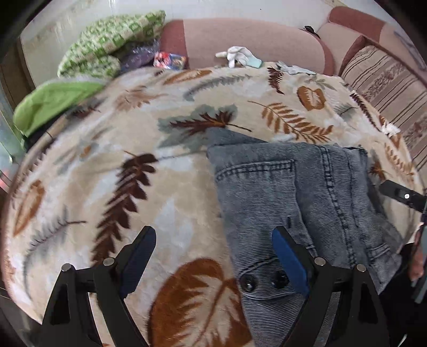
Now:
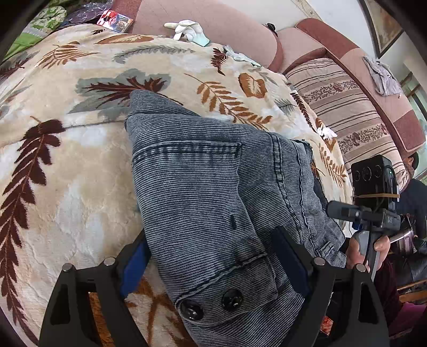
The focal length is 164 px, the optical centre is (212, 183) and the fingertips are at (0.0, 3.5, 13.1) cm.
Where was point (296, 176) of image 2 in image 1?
[346, 181]
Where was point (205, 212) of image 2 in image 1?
[267, 214]
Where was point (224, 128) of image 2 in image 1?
[279, 150]
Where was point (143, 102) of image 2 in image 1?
[218, 137]
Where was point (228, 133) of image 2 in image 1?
[282, 153]
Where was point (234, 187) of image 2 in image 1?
[291, 195]
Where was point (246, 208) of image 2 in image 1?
[301, 210]
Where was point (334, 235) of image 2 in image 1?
[391, 236]
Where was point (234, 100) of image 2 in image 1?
[296, 117]
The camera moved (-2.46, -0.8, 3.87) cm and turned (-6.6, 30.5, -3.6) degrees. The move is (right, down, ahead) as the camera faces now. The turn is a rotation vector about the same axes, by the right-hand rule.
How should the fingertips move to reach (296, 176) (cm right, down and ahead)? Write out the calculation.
Match in image 1: (346, 181)
Lens distortion: too large to triangulate
Depth by eye ≈ 15.2 cm
Right of the camera ≈ 8.5 cm
Down from the camera ≈ -0.8 cm
From the fingertips = (right, down, depth) − fingertips = (8.5, -0.8, 15.2) − (0.0, 3.5, 13.1) = (8.5, -4.3, 2.1) cm
Would the fingertips close on that exact spot? no
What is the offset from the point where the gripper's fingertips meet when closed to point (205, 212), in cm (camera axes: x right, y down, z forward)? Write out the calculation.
Match in image 1: (267, 214)
Lens distortion: too large to triangulate
Depth by eye ≈ 9.9 cm
Right of the camera = (x − centre x) × depth ÷ focal length = (205 − 212) × 9.9 ÷ 164 = -0.4 cm
Down from the camera = (y − centre y) × depth ÷ focal length = (212 − 183) × 9.9 ÷ 164 = 1.8 cm
From the fingertips = (right, down, depth) − fingertips = (-0.4, 1.8, 9.9) − (0.0, 3.5, 13.1) = (-0.4, -1.7, -3.2) cm
Would the fingertips close on that exact spot? no
